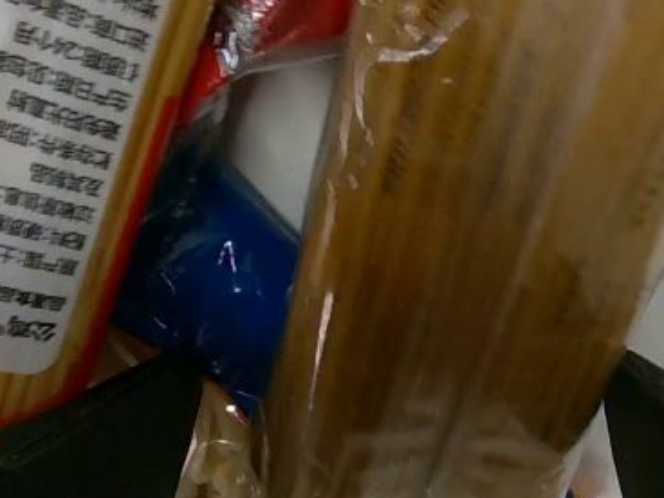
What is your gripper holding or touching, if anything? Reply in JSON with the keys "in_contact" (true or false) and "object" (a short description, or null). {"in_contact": true, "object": "clear plastic pack of long thin sticks that look like dry spaghetti"}
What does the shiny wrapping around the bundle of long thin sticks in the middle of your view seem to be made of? It seems to be made of clear plastic film.
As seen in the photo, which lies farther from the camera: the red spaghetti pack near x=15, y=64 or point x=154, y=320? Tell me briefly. It would be point x=154, y=320.
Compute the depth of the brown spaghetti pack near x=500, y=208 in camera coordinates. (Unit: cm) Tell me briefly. The camera is 10.7 cm from the brown spaghetti pack near x=500, y=208.
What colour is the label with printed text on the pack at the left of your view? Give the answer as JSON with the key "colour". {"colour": "white"}
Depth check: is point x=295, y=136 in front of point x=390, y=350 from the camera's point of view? No.
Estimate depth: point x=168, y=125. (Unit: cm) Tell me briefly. Estimated at 11.1 cm.
